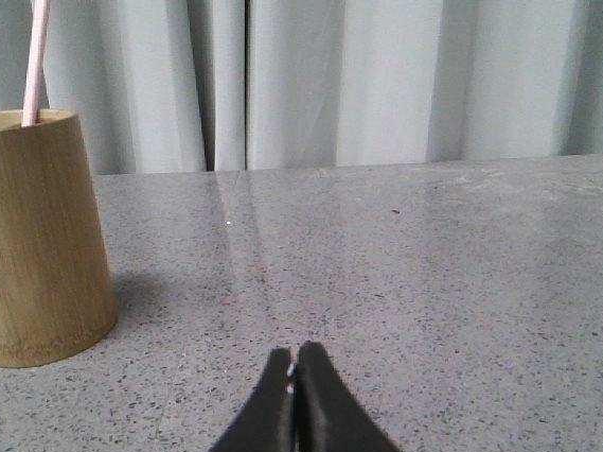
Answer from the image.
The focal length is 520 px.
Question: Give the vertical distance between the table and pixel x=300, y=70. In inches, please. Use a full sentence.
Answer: Pixel x=300, y=70 is 4.7 inches above the table.

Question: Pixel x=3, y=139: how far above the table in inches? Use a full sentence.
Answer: Relative to the table, the height of pixel x=3, y=139 is 4.9 inches.

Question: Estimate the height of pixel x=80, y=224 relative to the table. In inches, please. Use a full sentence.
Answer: Relative to the table, the height of pixel x=80, y=224 is 2.9 inches.

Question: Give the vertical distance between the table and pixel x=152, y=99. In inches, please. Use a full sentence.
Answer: Pixel x=152, y=99 is 3.6 inches above the table.

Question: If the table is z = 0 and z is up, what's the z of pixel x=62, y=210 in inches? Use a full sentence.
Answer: Pixel x=62, y=210 is 3.3 inches above the table.

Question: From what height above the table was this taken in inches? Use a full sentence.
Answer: The camera is 6.6 inches above the table.

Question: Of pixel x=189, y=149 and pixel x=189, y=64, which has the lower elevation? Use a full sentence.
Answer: The one that's lower is pixel x=189, y=149.

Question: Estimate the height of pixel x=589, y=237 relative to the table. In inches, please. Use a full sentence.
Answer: Relative to the table, the height of pixel x=589, y=237 is 0.0 inches.

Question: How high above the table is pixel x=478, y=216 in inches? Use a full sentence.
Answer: Pixel x=478, y=216 is 0.0 inches above the table.

